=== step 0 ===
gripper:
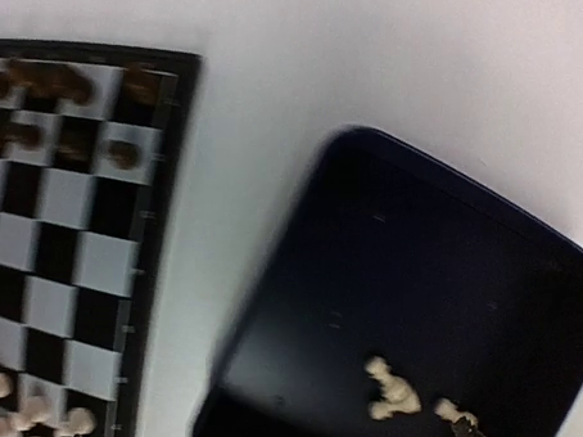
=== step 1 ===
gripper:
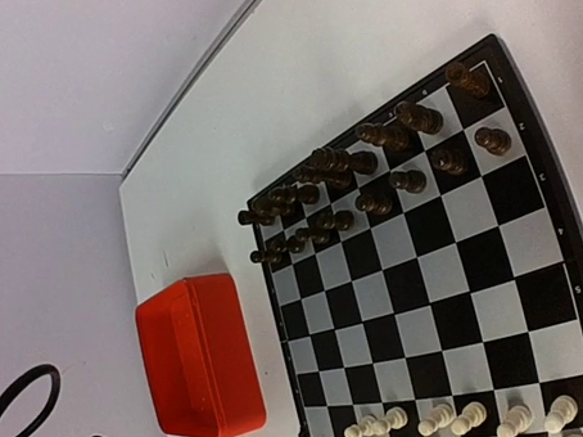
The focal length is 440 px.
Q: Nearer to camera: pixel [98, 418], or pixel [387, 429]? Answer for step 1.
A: pixel [387, 429]
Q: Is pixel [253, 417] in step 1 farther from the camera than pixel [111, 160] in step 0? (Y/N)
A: Y
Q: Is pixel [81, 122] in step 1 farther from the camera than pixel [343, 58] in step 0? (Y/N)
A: Y
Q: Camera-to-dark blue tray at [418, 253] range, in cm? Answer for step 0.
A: 25.3 centimeters
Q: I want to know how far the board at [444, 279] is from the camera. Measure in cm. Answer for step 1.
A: 27.1 centimeters
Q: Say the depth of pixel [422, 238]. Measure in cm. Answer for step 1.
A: 28.4 centimeters
